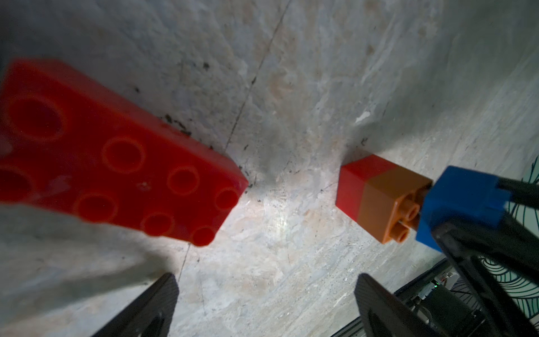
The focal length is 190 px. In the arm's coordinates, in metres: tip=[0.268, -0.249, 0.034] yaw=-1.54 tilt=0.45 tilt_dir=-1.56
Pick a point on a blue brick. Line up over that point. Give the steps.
Blue brick: pixel (460, 201)
Where the gripper would land: (248, 241)
Error right in the picture ≈ 0.093 m
Error up in the picture ≈ 0.033 m
Picture right, in the arm's axes = (cos(yaw), sin(yaw)) = (cos(-1.54), sin(-1.54)) = (0.031, -1.000)
Picture up, in the arm's axes = (-sin(yaw), cos(yaw)) = (1.000, 0.031)
Move = error right * picture right + error up * picture up = 0.093 * (0.031, -1.000) + 0.033 * (1.000, 0.031) = (0.036, -0.092) m
Target = tip + move = (0.268, -0.249) + (0.036, -0.092) = (0.304, -0.341) m
Distance to move = sqrt(0.036^2 + (-0.092)^2) = 0.099 m
Lined up before moving (within 0.02 m)? 0.099 >= 0.02, so no
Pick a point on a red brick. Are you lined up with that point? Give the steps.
Red brick: pixel (353, 186)
Where the gripper would land: (248, 241)
Error right in the picture ≈ 0.069 m
Error up in the picture ≈ 0.025 m
Picture right, in the arm's axes = (cos(yaw), sin(yaw)) = (cos(-1.54), sin(-1.54)) = (0.031, -1.000)
Picture up, in the arm's axes = (-sin(yaw), cos(yaw)) = (1.000, 0.031)
Move = error right * picture right + error up * picture up = 0.069 * (0.031, -1.000) + 0.025 * (1.000, 0.031) = (0.027, -0.068) m
Target = tip + move = (0.268, -0.249) + (0.027, -0.068) = (0.295, -0.317) m
Distance to move = sqrt(0.027^2 + (-0.068)^2) = 0.073 m
Lined up (within 0.02 m)? 0.073 >= 0.02, so no
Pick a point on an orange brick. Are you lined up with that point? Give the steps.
Orange brick: pixel (385, 203)
Where the gripper would land: (248, 241)
Error right in the picture ≈ 0.071 m
Error up in the picture ≈ 0.025 m
Picture right, in the arm's axes = (cos(yaw), sin(yaw)) = (cos(-1.54), sin(-1.54)) = (0.031, -1.000)
Picture up, in the arm's axes = (-sin(yaw), cos(yaw)) = (1.000, 0.031)
Move = error right * picture right + error up * picture up = 0.071 * (0.031, -1.000) + 0.025 * (1.000, 0.031) = (0.027, -0.070) m
Target = tip + move = (0.268, -0.249) + (0.027, -0.070) = (0.295, -0.319) m
Distance to move = sqrt(0.027^2 + (-0.070)^2) = 0.075 m
Lined up (within 0.02 m)? 0.075 >= 0.02, so no
